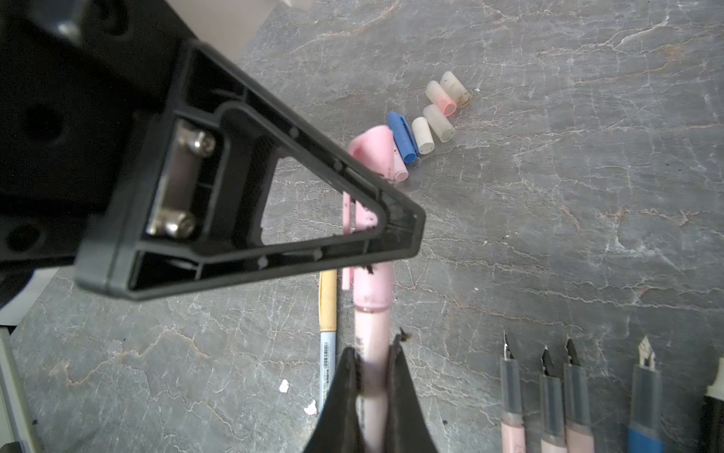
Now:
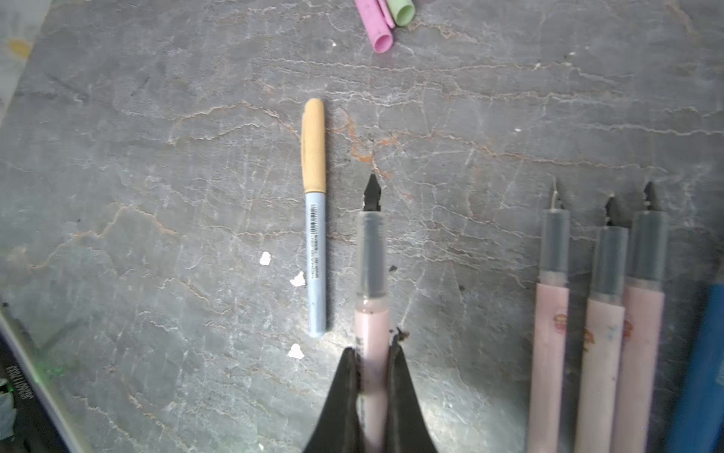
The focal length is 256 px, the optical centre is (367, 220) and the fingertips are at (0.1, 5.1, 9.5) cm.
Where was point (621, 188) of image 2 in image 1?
[553, 340]
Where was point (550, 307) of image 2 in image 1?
[512, 446]
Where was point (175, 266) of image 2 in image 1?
[205, 389]
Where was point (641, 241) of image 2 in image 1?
[570, 390]
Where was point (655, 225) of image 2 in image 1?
[577, 376]
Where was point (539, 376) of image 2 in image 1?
out of view
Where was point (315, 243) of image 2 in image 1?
[326, 377]
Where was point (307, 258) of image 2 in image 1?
[319, 388]
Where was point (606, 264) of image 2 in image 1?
[549, 408]
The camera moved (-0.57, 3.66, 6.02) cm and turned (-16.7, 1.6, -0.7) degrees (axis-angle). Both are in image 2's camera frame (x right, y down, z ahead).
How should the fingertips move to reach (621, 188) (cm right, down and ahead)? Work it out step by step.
Match in image 1: (553, 340)
Lens distortion: small
Corrected for the turn = (553, 340) rotated by (16.7, -1.6, 0.7) degrees = (526, 258)
Disparity in x = 526 - 621 = -95 px
Pixels from centre = 526 - 367 = 159 px
Depth = (focal length * move right - pixels from centre * move ahead) / disparity = (256 * (-0.57) - 159 * 6.02) / (-95) = (-145.92 - 957.18) / (-95) = -1103.1 / (-95) = 11.6 cm
Right of the camera: about 11.5 cm
Down from the camera: about -1.3 cm
From the fingertips = (right, down, depth) - fingertips = (11.5, -1.3, 11.6) - (0.1, 5.1, 9.5) = (11.4, -6.4, 2.1) cm
Is that point where the fingertips would close? no
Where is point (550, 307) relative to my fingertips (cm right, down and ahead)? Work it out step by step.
Match in image 1: (512, 446)
Lens distortion: small
Corrected for the turn = (512, 446) rotated by (16.7, -1.6, 0.7) degrees = (477, 337)
Disparity in x = 477 - 550 = -73 px
Pixels from centre = 477 - 367 = 110 px
Depth = (focal length * move right - pixels from centre * move ahead) / disparity = (256 * (-0.57) - 110 * 6.02) / (-73) = (-145.92 - 662.2) / (-73) = -808.12 / (-73) = 11.1 cm
Right of the camera: about 7.9 cm
Down from the camera: about 3.5 cm
From the fingertips = (right, down, depth) - fingertips = (7.9, 3.5, 11.1) - (0.1, 5.1, 9.5) = (7.8, -1.6, 1.6) cm
Is that point where the fingertips would close? no
